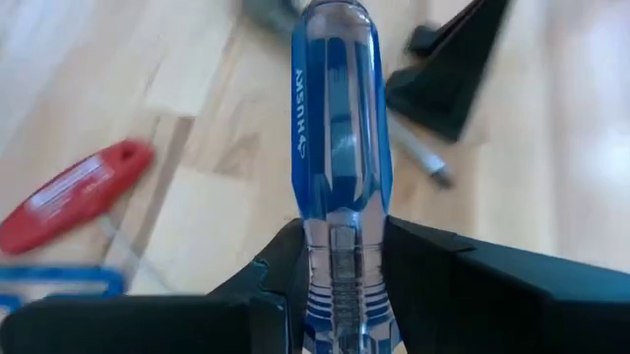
> For this image, determine the depth of the surface at (x=493, y=204). Give it in cm.
Along the camera's viewing axis, the surface at (x=493, y=204) is 19.7 cm out.
> How far from the camera would you say the surface at (x=429, y=296) is in cm?
From the lens, the surface at (x=429, y=296) is about 6.8 cm away.
> How far from the surface at (x=536, y=29) is the surface at (x=192, y=290) in cm?
Between the surface at (x=192, y=290) and the surface at (x=536, y=29), the distance is 32.2 cm.
> Is the separation between the surface at (x=192, y=290) and the camera under 8 cm? Answer yes or no.
No
